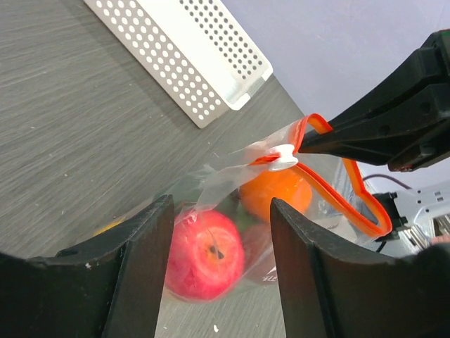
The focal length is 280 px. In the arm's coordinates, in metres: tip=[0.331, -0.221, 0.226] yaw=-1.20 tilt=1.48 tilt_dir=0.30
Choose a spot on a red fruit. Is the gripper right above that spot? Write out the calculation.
Red fruit: at (205, 264)
Going straight down, the gripper lands at: (104, 270)
Error right in the picture ≈ 0.042 m
Error up in the picture ≈ -0.012 m (as if seen from straight overhead; perspective puts the point's pixel above the landing spot)
Picture right, in the arm's axes = (cos(yaw), sin(yaw)) = (cos(-1.20), sin(-1.20)) = (0.362, -0.932)
Picture up, in the arm's axes = (-sin(yaw), cos(yaw)) = (0.932, 0.362)
Move = error right × picture right + error up × picture up = 0.042 × (0.362, -0.932) + (-0.012) × (0.932, 0.362) = (0.004, -0.043) m
Target = tip + move = (0.331, -0.221) + (0.004, -0.043) = (0.335, -0.264) m
Distance to move = √(0.004² + (-0.043)²) = 0.043 m
Lined up (within 0.02 m)? 0.043 ≥ 0.02, so no
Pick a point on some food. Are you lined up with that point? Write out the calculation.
Food: at (285, 184)
Going straight down, the gripper lands at: (104, 270)
Error right in the picture ≈ 0.114 m
Error up in the picture ≈ 0.073 m
Picture right, in the arm's axes = (cos(yaw), sin(yaw)) = (cos(-1.20), sin(-1.20)) = (0.362, -0.932)
Picture up, in the arm's axes = (-sin(yaw), cos(yaw)) = (0.932, 0.362)
Move = error right × picture right + error up × picture up = 0.114 × (0.362, -0.932) + 0.073 × (0.932, 0.362) = (0.109, -0.080) m
Target = tip + move = (0.331, -0.221) + (0.109, -0.080) = (0.440, -0.301) m
Distance to move = √(0.109² + (-0.080)²) = 0.135 m
Lined up (within 0.02 m)? 0.135 ≥ 0.02, so no
